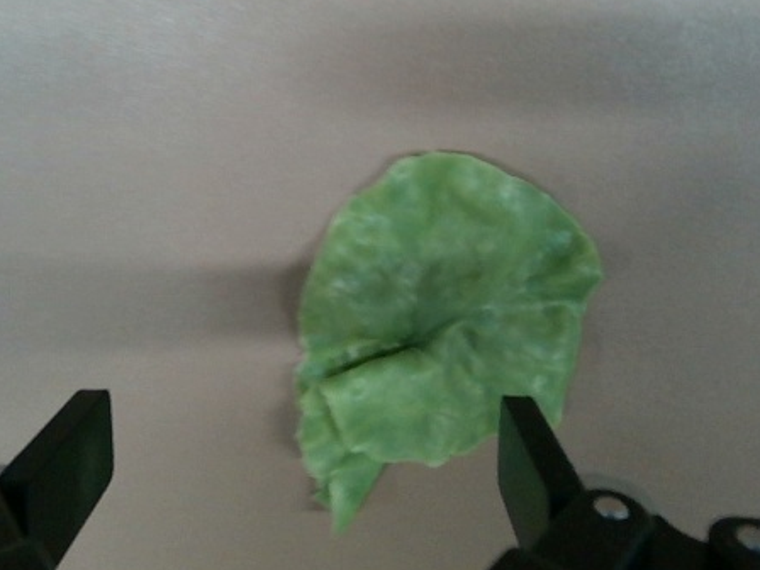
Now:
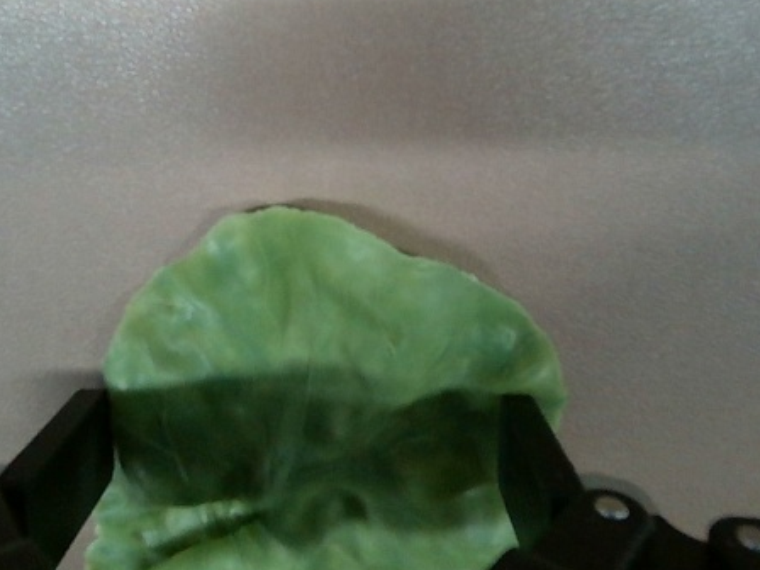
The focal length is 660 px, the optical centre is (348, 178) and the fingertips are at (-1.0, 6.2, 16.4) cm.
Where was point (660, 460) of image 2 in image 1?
[657, 317]
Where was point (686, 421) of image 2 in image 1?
[674, 293]
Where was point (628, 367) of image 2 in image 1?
[640, 258]
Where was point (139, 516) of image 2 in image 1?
[334, 347]
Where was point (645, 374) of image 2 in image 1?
[650, 263]
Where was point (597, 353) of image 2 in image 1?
[621, 248]
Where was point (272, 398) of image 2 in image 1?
[420, 271]
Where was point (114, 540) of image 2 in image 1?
[315, 362]
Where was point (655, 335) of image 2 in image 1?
[658, 238]
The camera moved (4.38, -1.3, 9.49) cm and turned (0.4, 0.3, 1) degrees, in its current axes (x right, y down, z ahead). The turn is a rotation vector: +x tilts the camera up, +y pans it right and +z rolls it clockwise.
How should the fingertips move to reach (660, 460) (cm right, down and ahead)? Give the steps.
Match in image 1: (657, 317)
Lens distortion: small
Corrected for the turn = (657, 317) rotated by (-0.4, -0.3, -1) degrees = (656, 316)
Shift in y = 316 - 460 = -144 px
Pixels from centre = 316 - 178 = 138 px
Depth = (focal length * move down - pixels from centre * move ahead) / shift = (660 * (-1.3) - 138 * 9.49) / (-144) = (-858 - 1309.62) / (-144) = -2167.62 / (-144) = 15.1 cm
Right of the camera = (x - centre x) * depth / focal length = (660 - 348) * 15.1 / 660 = 7.1 cm
Down from the camera = (y - centre y) * depth / focal length = (460 - 178) * 15.1 / 660 = 6.5 cm
From the fingertips = (right, down, depth) - fingertips = (7.1, 6.5, 15.1) - (-1.0, 6.2, 16.4) = (8.1, 0.3, -1.3) cm
Is that point where the fingertips would close? no
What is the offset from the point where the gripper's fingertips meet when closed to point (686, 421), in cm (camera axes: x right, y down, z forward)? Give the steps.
Match in image 1: (674, 293)
Lens distortion: small
Corrected for the turn = (674, 293) rotated by (-0.4, -0.3, -1) degrees = (672, 292)
Shift in y = 292 - 421 = -129 px
Pixels from centre = 292 - 178 = 114 px
Depth = (focal length * move down - pixels from centre * move ahead) / shift = (660 * (-1.3) - 114 * 9.49) / (-129) = (-858 - 1081.86) / (-129) = -1939.86 / (-129) = 15.0 cm
Right of the camera = (x - centre x) * depth / focal length = (686 - 348) * 15.0 / 660 = 7.7 cm
Down from the camera = (y - centre y) * depth / focal length = (421 - 178) * 15.0 / 660 = 5.5 cm
From the fingertips = (right, down, depth) - fingertips = (7.7, 5.5, 15.0) - (-1.0, 6.2, 16.4) = (8.7, -0.7, -1.4) cm
Is that point where the fingertips would close? no
